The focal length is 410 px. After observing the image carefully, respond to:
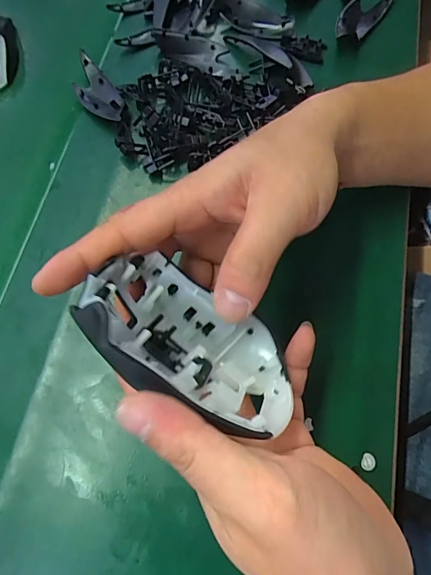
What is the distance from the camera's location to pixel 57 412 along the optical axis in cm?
27.9

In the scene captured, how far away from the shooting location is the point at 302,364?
0.775ft

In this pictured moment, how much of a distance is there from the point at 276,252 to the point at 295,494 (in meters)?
0.11

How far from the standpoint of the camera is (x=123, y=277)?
0.21 meters

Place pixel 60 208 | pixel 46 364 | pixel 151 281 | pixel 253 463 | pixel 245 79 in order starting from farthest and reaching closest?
1. pixel 245 79
2. pixel 60 208
3. pixel 46 364
4. pixel 151 281
5. pixel 253 463

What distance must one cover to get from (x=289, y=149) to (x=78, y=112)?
9.78 inches

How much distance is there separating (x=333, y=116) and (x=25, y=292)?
0.24m

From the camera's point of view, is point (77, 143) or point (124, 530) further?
point (77, 143)

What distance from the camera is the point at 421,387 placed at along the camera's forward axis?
0.38m

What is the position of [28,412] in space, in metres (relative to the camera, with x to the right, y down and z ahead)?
(-0.128, 0.085, 0.278)

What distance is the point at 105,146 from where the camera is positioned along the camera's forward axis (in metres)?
0.35

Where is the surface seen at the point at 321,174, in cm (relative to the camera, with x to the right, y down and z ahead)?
(5.4, -5.7, 20.7)

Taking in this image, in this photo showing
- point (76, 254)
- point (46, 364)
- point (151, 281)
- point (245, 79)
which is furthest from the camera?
point (245, 79)

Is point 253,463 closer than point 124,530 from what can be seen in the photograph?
Yes

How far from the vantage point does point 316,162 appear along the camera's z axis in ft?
0.68

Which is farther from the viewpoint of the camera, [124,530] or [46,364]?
[46,364]

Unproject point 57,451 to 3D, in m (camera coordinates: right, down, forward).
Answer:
(-0.106, 0.109, 0.271)

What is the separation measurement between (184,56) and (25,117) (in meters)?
0.17

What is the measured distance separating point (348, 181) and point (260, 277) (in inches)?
5.11

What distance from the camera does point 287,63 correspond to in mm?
367

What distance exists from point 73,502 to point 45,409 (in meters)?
0.06

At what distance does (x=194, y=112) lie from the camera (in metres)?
0.36

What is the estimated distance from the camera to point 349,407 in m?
0.29
